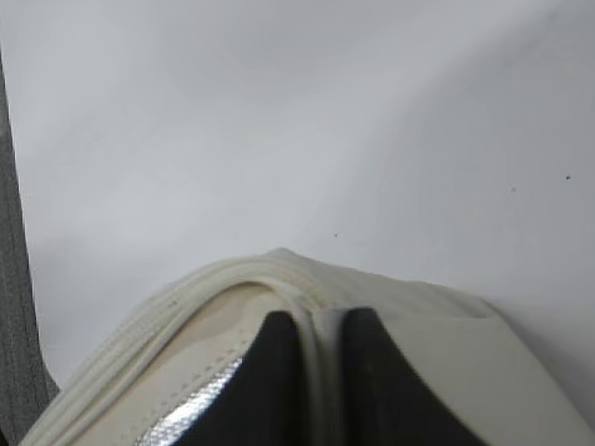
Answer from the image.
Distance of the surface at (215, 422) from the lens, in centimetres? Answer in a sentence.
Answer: The camera's distance to the surface at (215, 422) comes out to 8.0cm.
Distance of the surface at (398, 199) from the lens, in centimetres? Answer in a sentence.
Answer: The camera's distance to the surface at (398, 199) comes out to 27.1cm.
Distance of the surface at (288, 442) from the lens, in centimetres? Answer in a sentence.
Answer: The camera's distance to the surface at (288, 442) comes out to 8.6cm.
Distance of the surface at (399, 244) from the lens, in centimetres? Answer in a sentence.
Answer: The camera's distance to the surface at (399, 244) comes out to 26.6cm.
